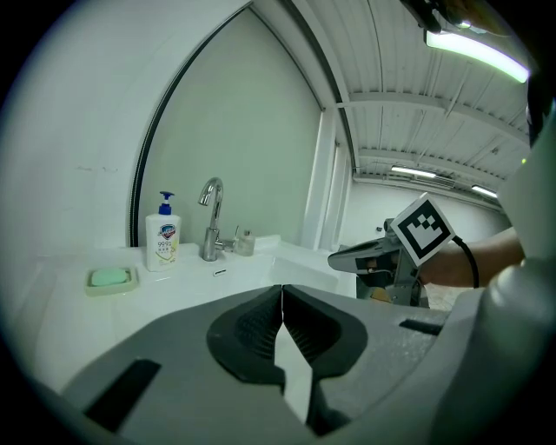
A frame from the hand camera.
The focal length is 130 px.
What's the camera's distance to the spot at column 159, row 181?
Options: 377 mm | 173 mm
377 mm
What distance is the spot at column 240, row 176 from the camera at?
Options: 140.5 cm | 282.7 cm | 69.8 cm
69.8 cm
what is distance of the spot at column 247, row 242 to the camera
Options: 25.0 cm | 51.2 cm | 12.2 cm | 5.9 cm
51.2 cm
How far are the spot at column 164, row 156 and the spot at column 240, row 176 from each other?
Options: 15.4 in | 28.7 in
15.4 in
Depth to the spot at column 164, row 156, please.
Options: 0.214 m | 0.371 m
0.371 m
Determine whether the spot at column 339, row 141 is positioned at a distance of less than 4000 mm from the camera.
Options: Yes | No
Yes
